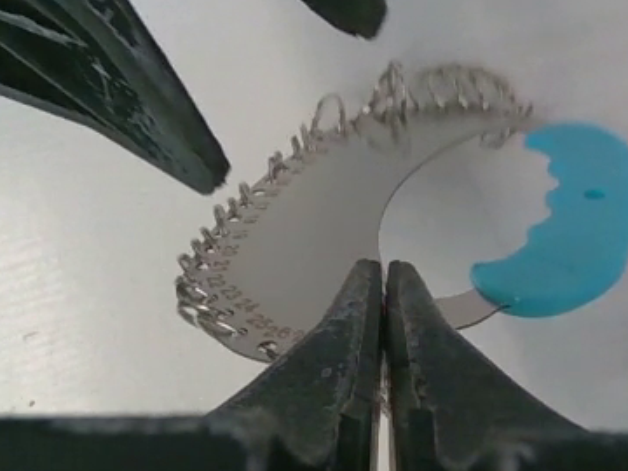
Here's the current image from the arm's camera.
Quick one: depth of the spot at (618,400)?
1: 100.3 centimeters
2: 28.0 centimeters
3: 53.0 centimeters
2
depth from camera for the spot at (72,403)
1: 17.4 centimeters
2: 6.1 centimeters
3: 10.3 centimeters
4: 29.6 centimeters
4
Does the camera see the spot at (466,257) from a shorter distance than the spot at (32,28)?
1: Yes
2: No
2
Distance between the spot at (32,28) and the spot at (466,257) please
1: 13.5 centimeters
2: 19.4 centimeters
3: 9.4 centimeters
2
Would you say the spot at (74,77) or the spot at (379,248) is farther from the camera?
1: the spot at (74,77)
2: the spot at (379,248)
2
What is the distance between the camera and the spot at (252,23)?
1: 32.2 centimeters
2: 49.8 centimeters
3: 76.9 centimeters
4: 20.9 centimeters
1
